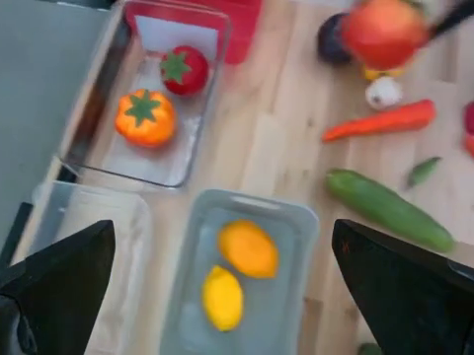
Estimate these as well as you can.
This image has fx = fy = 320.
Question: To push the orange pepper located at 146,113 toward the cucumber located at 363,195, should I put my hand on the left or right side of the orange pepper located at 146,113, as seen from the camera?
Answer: left

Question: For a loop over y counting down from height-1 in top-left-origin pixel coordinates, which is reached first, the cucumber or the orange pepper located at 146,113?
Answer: the cucumber

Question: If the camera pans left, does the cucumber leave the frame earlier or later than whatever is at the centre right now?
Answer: earlier

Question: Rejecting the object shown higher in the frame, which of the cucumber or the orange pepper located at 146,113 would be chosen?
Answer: the cucumber

